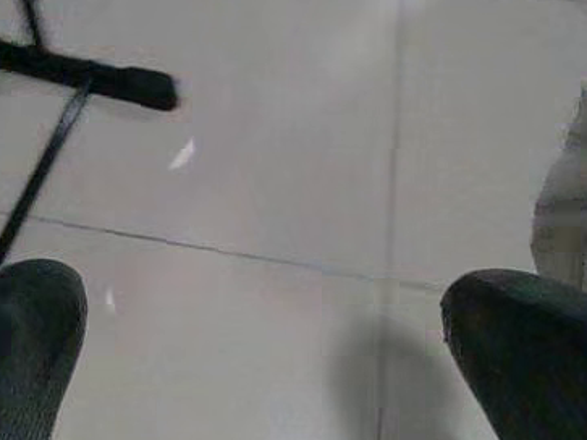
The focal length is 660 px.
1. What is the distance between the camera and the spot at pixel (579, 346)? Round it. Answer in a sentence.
Seen from the camera, the spot at pixel (579, 346) lies at a depth of 7 centimetres.
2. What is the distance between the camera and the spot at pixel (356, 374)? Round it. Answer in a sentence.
Seen from the camera, the spot at pixel (356, 374) lies at a depth of 76 centimetres.
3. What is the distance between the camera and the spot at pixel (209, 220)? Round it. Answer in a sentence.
Seen from the camera, the spot at pixel (209, 220) lies at a depth of 83 centimetres.
